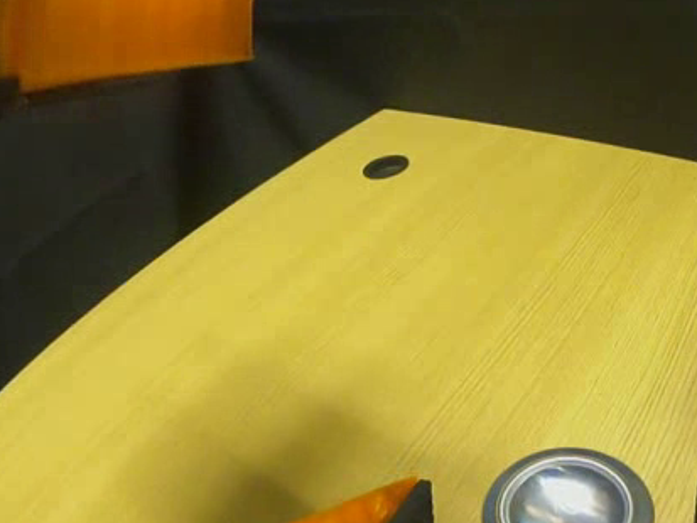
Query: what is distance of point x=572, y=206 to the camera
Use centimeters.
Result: 46.1 centimeters
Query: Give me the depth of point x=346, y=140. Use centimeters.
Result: 71.5 centimeters
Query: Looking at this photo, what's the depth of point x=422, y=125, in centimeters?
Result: 69.0 centimeters
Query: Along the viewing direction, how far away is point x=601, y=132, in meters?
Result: 0.521 meters
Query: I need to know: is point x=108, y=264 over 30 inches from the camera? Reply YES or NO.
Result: YES
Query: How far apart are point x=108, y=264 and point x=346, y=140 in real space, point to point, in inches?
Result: 34.4 inches
